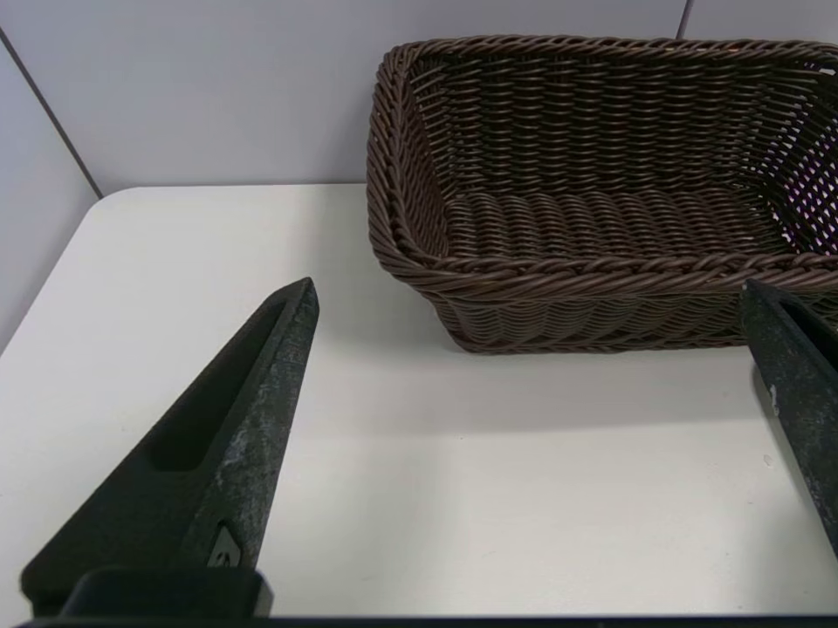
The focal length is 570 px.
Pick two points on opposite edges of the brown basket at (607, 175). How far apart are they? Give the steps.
Actual span ~ 18.8 cm
Edge pixels: (694, 41), (697, 346)
Span in pixels = sqrt((697 - 694)**2 + (346 - 41)**2) = 305 px
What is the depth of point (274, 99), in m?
0.37
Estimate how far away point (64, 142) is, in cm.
37.8
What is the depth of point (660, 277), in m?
0.23
